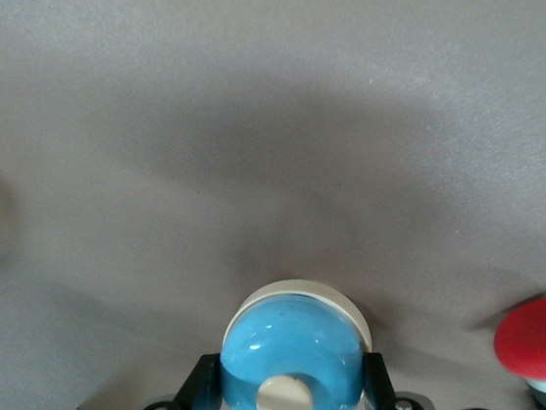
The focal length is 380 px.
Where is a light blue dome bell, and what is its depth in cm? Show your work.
Location: (297, 338)
Endpoints: (223, 349), (362, 377)
Span in pixels = √((362 - 223)² + (377 - 349)²) = 142 px
Physical span ≈ 5.3 cm
Distance from the camera = focal length · physical span / span in pixels = 380 · 5.3 / 142 = 14.2 cm
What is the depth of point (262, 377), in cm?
13.4
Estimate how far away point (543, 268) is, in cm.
14.4
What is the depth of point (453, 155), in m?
0.14
